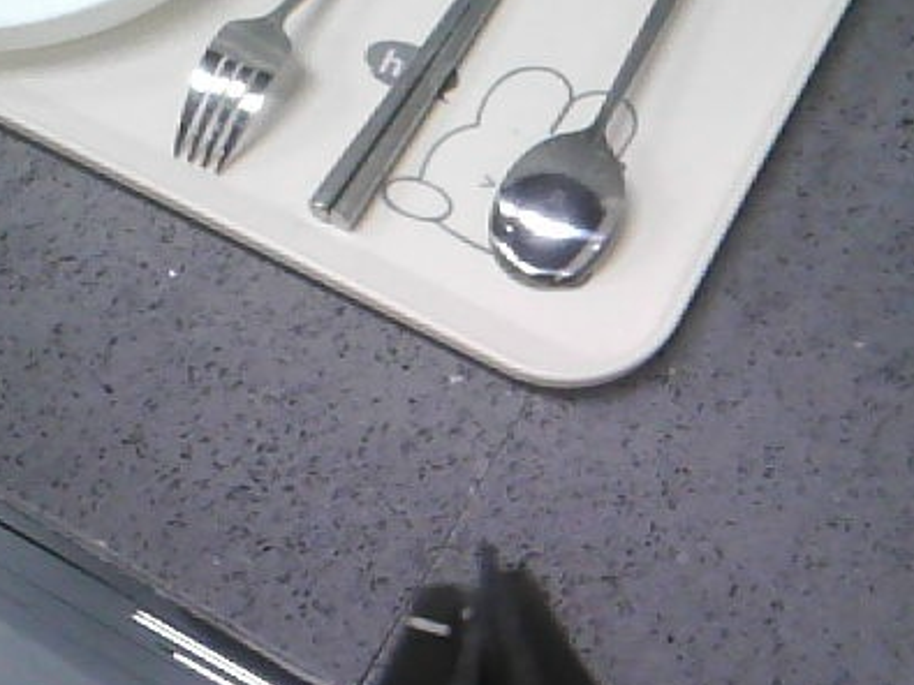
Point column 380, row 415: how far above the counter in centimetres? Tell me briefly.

Its height is 0.0cm.

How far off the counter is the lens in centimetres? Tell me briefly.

The camera is at 28.2cm.

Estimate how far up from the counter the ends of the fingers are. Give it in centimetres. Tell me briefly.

The drop is 16.4cm.

